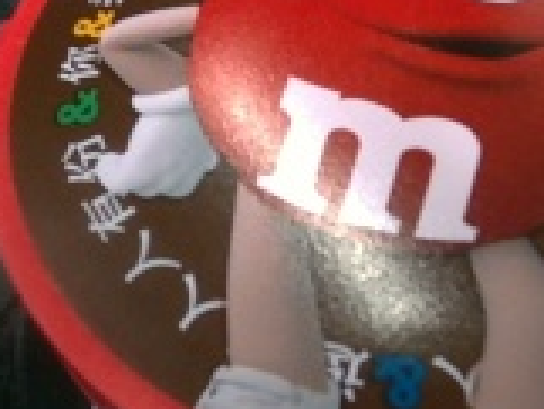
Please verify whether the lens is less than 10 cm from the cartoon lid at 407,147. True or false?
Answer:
True
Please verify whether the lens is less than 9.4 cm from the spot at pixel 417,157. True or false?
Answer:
True
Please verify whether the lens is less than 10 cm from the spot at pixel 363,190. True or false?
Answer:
True
